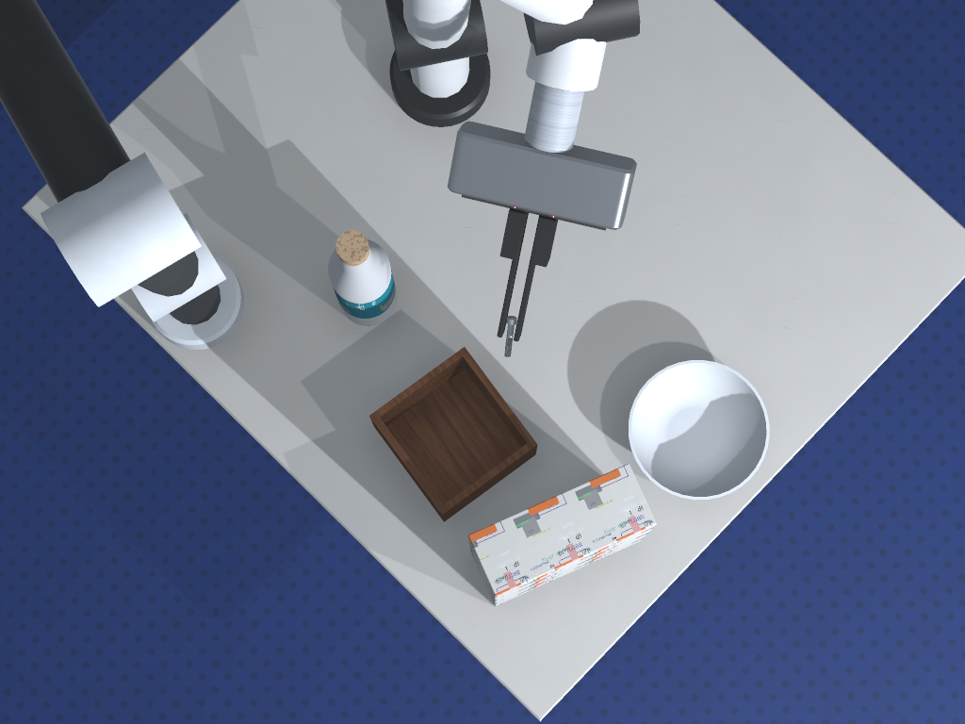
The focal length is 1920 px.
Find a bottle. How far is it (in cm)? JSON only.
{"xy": [362, 279], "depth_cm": 181.7}
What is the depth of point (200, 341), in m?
1.95
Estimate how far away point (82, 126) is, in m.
1.29
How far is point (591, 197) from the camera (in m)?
1.63
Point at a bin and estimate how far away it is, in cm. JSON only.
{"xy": [454, 434], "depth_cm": 195.9}
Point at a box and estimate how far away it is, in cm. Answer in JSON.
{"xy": [562, 534], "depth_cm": 174.6}
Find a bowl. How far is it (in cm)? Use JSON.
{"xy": [698, 430], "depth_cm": 195.7}
